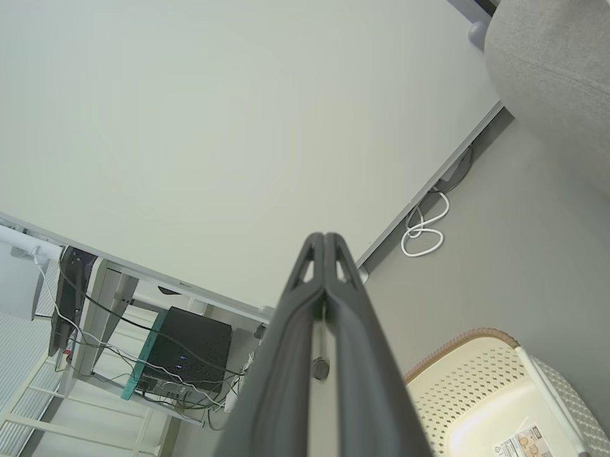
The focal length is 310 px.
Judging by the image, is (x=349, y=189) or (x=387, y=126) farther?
(x=349, y=189)

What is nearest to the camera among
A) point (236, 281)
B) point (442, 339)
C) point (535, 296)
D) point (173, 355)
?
point (535, 296)

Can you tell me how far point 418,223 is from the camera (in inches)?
34.05

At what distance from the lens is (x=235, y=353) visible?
2.037m

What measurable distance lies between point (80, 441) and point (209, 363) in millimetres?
1160

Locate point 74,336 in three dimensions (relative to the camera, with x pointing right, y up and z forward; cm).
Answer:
(-89.0, -41.5, 122.4)

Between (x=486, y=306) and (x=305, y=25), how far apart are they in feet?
2.112

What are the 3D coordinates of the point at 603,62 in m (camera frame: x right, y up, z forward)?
(0.208, 0.116, 0.190)

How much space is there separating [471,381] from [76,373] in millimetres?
1613

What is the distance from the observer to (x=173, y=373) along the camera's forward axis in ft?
5.917

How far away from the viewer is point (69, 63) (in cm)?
62.0

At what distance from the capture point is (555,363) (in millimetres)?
428

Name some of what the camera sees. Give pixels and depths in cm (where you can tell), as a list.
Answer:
- coiled white cable (425, 231)
- pale partition panel (177, 95): 65.8 cm
- printed label (523, 441): 41.2 cm

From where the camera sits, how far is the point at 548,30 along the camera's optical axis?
0.247 metres

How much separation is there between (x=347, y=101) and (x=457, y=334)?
54.1cm

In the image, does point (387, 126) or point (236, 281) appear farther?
point (236, 281)

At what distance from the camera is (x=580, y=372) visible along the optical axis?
0.394 metres

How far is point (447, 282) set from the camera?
0.689m
